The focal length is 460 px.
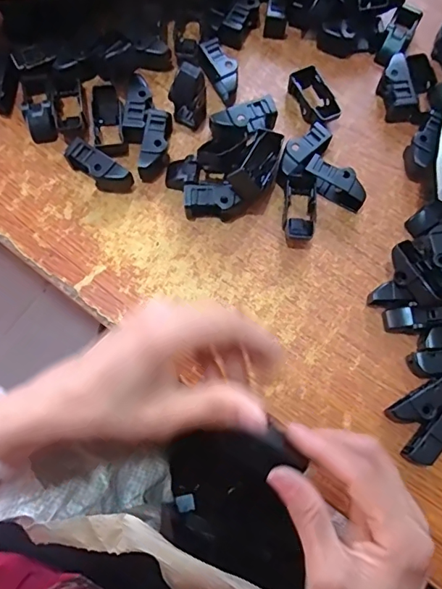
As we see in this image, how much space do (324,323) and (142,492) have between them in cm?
25.8

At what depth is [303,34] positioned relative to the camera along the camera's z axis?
15.44 inches

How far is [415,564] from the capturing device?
21.7 centimetres

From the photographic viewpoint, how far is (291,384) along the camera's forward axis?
32.4 cm

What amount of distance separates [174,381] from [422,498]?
192 millimetres

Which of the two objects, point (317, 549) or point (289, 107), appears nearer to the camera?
point (317, 549)

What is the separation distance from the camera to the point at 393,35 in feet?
1.24

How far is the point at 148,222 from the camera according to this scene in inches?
13.74

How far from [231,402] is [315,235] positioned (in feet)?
0.56

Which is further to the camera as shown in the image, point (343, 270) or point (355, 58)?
point (355, 58)

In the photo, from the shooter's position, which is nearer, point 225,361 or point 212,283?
point 225,361

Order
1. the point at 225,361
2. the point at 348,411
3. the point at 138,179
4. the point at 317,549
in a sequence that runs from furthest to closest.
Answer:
the point at 138,179
the point at 348,411
the point at 225,361
the point at 317,549

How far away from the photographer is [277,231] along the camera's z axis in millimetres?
350

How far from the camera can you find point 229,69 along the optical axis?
14.14 inches

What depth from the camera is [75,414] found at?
238 mm

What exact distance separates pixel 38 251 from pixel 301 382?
212 millimetres

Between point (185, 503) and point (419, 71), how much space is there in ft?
1.51

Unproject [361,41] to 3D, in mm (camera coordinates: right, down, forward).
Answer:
(117, -212, 388)

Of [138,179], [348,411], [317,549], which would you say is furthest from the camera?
[138,179]

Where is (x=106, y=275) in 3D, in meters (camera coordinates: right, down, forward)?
(-0.084, -0.014, 0.339)

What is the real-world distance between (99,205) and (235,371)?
0.17 metres

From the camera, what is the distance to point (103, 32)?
37.7 centimetres

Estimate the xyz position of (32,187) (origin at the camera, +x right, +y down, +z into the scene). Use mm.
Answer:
(-143, -81, 352)
